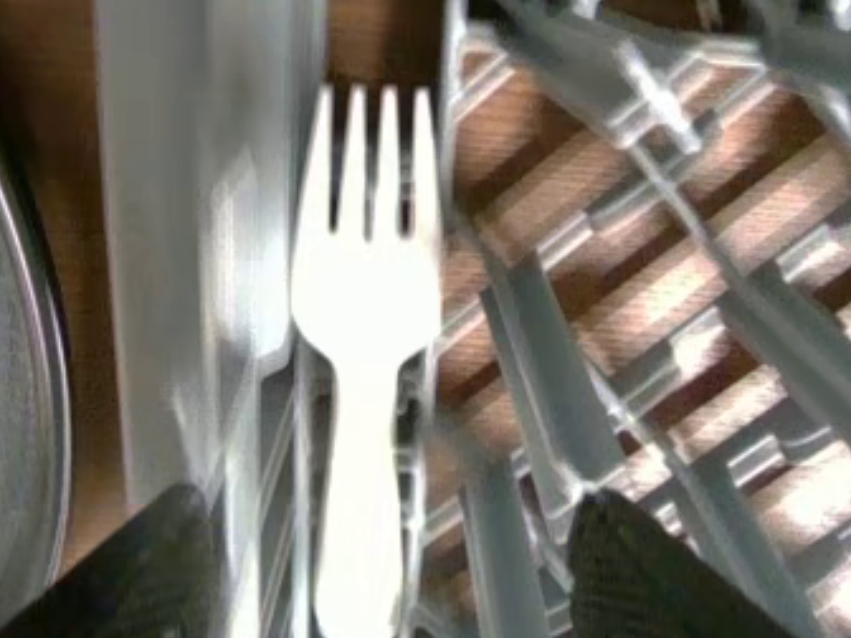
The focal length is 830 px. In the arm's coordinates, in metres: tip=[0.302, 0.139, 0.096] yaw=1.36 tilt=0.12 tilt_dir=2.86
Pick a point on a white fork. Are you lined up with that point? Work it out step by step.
White fork: at (363, 264)
Going straight down, the gripper lands at: (391, 298)
Error right in the picture ~ -0.005 m
Error up in the picture ~ 0.006 m
Picture right, in the arm's axes = (cos(yaw), sin(yaw)) = (cos(1.36), sin(1.36)) = (0.209, 0.978)
Picture up, in the arm's axes = (-sin(yaw), cos(yaw)) = (-0.978, 0.209)
Move = error right * picture right + error up * picture up = -0.005 * (0.209, 0.978) + 0.006 * (-0.978, 0.209) = (-0.007, -0.004) m
New position = tip + move = (0.302, 0.139) + (-0.007, -0.004) = (0.295, 0.135) m
Distance to move = sqrt((-0.007)**2 + (-0.004)**2) = 0.008 m
Lined up (within 0.02 m)? 0.008 < 0.02, so yes
